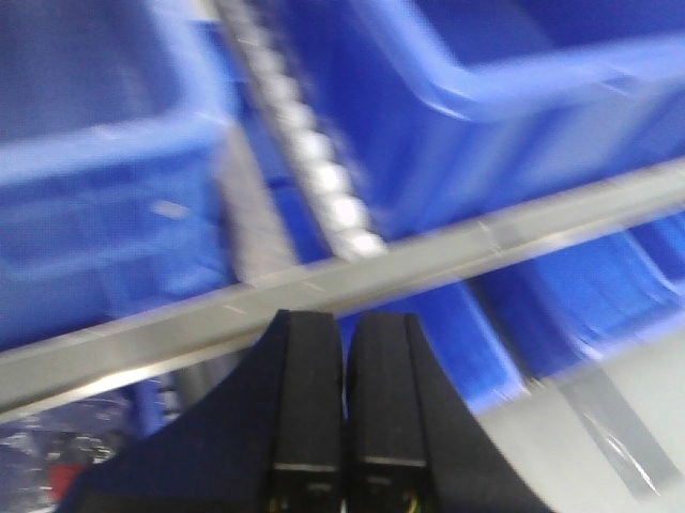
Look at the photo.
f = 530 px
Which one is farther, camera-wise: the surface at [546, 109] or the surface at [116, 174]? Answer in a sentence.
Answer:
Between the surface at [546, 109] and the surface at [116, 174], the more distant from the lens is the surface at [546, 109].
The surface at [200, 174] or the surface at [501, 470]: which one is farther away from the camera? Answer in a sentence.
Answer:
From the camera's viewpoint, the farther of the surface at [200, 174] and the surface at [501, 470] is the surface at [200, 174].
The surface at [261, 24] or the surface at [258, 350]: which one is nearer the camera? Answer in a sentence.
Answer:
Of the two, the surface at [261, 24] and the surface at [258, 350], the one nearest the camera is the surface at [258, 350].
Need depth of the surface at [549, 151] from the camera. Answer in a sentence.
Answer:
Relative to the camera, the surface at [549, 151] sits at a depth of 38.3 centimetres.
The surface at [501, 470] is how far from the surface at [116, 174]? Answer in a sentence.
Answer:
distance from the surface at [116, 174] to the surface at [501, 470] is roughly 20.1 centimetres
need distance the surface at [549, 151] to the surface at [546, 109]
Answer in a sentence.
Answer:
The actual distance between the surface at [549, 151] and the surface at [546, 109] is close to 7.1 centimetres.
